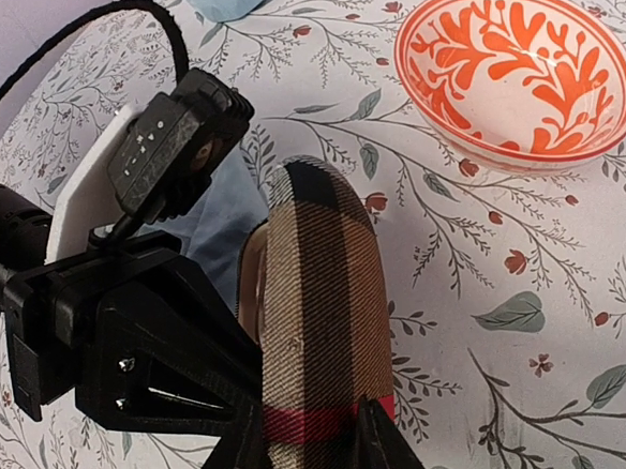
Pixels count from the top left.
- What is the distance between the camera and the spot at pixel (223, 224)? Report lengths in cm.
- 20.9 cm
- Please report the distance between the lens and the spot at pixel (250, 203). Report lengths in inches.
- 8.2 in
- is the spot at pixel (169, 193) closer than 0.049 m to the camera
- nope
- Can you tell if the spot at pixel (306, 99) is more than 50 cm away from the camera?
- nope
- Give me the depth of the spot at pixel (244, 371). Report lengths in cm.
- 12.9 cm
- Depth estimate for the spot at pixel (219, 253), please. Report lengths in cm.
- 20.4 cm
